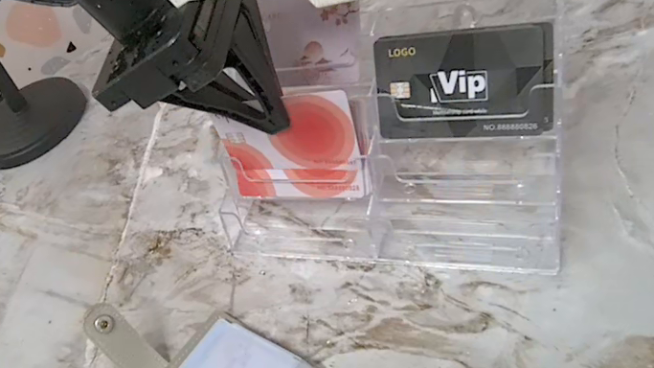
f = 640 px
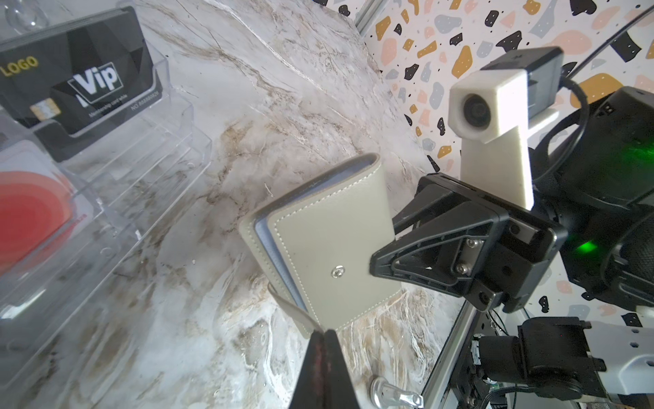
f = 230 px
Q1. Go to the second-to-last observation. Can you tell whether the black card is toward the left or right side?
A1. right

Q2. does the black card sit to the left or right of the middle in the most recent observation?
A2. left

